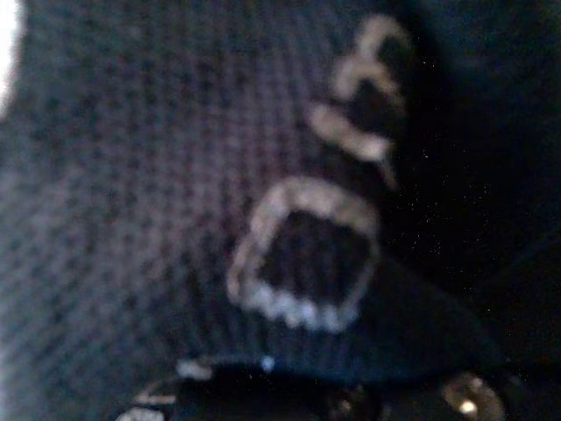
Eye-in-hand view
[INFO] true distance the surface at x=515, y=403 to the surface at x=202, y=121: 7.6 centimeters
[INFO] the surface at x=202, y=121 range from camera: 6.7 centimeters
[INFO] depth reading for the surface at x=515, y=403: 6.3 centimeters
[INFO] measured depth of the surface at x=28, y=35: 6.6 centimeters
